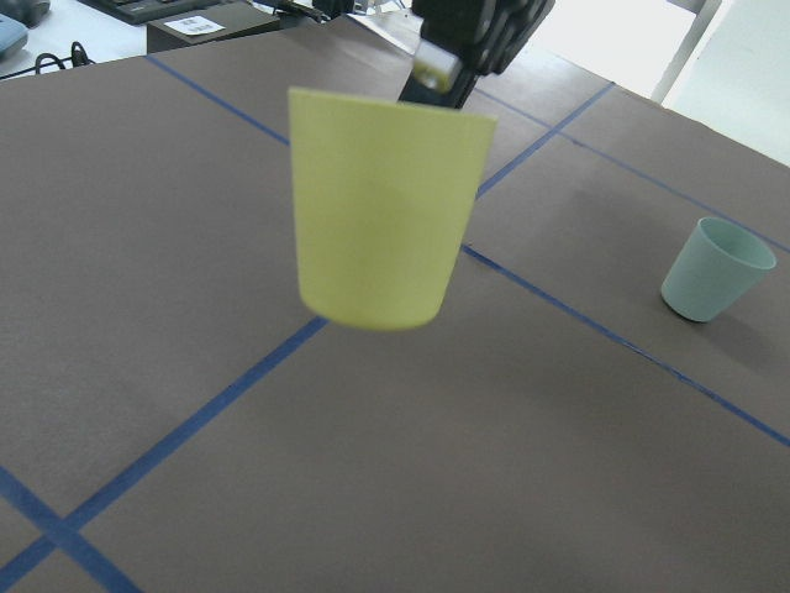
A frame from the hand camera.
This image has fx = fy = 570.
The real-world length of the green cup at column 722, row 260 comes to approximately 101 mm.
